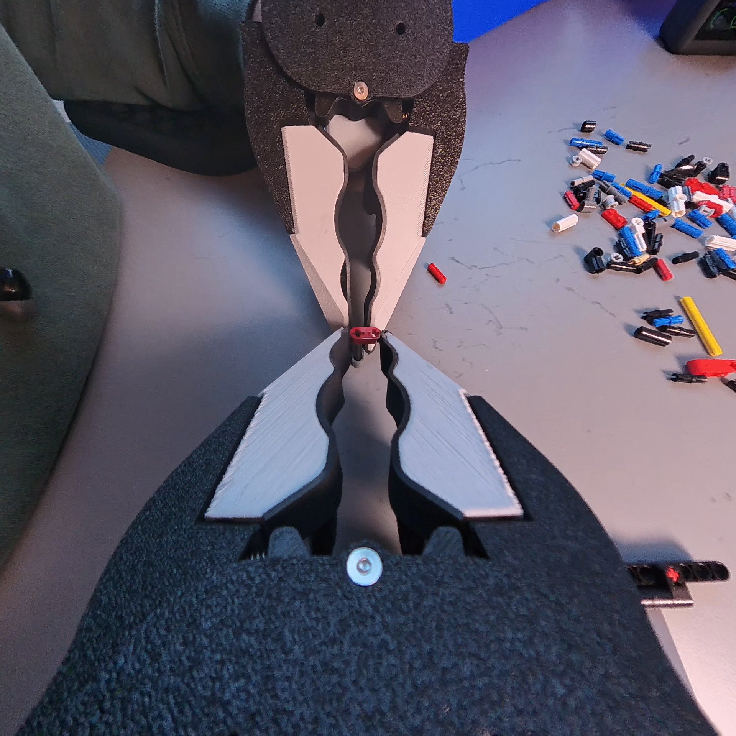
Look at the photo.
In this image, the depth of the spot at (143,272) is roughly 0.200 metres.
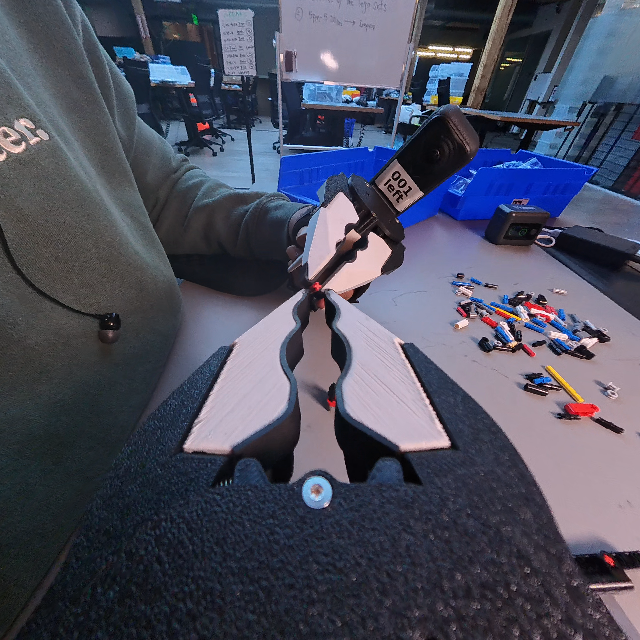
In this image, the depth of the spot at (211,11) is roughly 4.629 metres.
